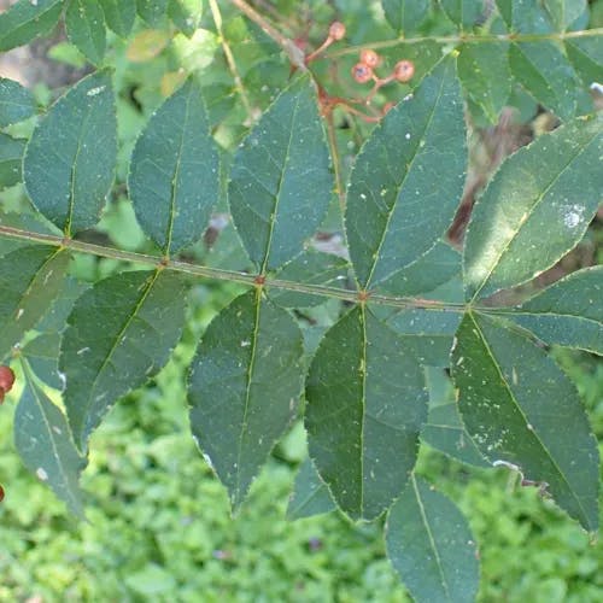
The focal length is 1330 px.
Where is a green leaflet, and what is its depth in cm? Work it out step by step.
Pixel: (408, 179)
Edges: (367, 287), (451, 60)
Apparent span = √((451 − 367)² + (287 − 60)²) = 242 px
Actual span ≈ 4.0 cm
Depth = focal length × actual span / apparent span = 1330 × 4.0 / 242 = 22.0 cm
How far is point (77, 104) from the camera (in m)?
0.229
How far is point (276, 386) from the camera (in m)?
0.212
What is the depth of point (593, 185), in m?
0.218
